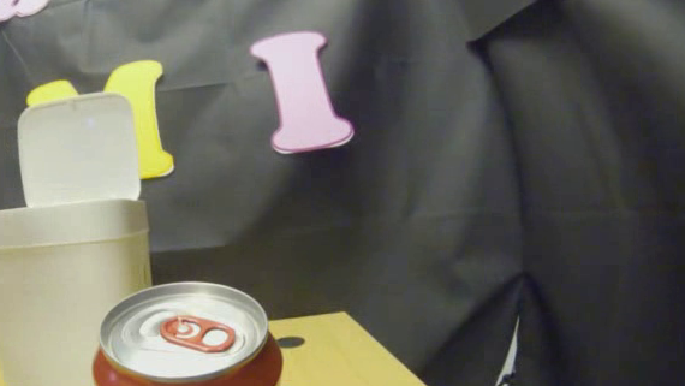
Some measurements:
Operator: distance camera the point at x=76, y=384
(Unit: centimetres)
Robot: About 29.3 cm.
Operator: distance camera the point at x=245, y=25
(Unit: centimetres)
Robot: About 78.6 cm.
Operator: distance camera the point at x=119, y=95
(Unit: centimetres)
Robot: About 48.0 cm.
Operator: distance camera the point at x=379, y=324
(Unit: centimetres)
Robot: About 77.2 cm.
